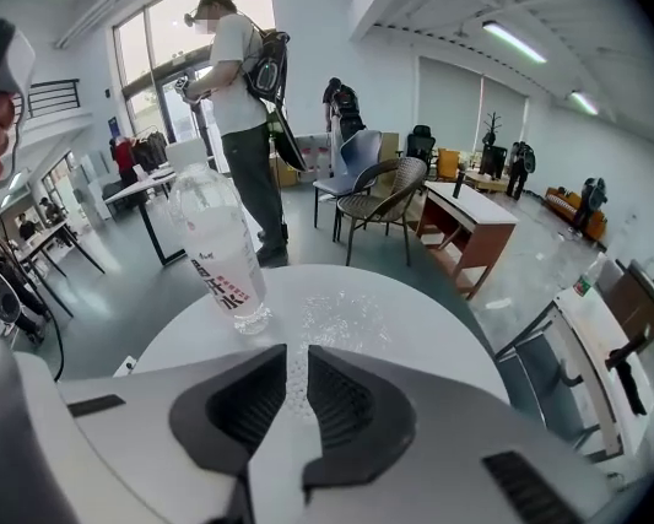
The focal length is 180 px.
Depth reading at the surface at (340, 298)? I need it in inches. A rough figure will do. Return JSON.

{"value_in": 12}

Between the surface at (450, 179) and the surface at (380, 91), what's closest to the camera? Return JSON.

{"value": "surface at (380, 91)"}

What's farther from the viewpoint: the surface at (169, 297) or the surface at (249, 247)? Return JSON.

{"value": "surface at (169, 297)"}

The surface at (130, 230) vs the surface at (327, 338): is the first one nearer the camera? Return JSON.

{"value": false}

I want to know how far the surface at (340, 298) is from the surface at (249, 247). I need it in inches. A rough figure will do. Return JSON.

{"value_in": 7}

